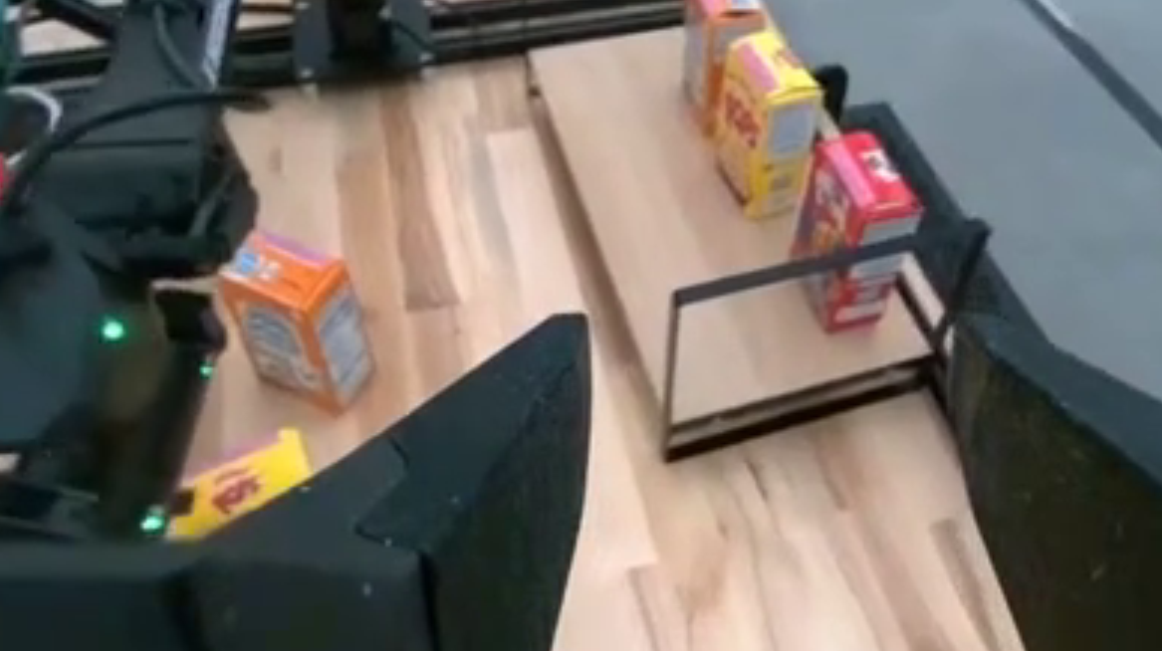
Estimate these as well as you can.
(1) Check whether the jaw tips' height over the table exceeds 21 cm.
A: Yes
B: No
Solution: A
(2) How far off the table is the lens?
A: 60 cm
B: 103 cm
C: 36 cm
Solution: A
